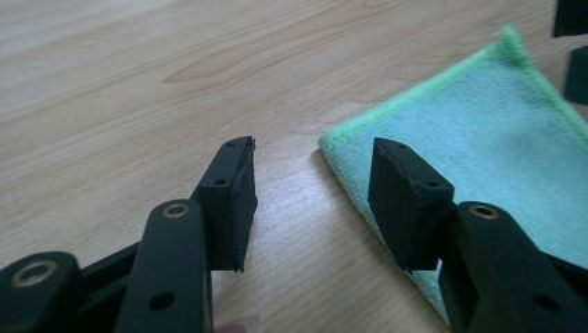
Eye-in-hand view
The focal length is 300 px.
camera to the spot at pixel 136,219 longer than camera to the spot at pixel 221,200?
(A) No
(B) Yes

(B) Yes

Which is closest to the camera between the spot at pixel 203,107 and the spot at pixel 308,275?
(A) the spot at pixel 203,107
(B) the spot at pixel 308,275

(B) the spot at pixel 308,275

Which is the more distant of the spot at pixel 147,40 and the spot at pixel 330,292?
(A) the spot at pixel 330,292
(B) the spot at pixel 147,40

(B) the spot at pixel 147,40

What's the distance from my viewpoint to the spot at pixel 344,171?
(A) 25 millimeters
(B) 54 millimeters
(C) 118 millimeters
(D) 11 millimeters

(C) 118 millimeters

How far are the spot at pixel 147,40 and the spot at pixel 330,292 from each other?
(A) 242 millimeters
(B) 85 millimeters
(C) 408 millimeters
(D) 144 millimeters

(D) 144 millimeters

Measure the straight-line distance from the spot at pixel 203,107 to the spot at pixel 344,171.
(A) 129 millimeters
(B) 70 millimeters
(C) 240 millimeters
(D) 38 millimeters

(B) 70 millimeters

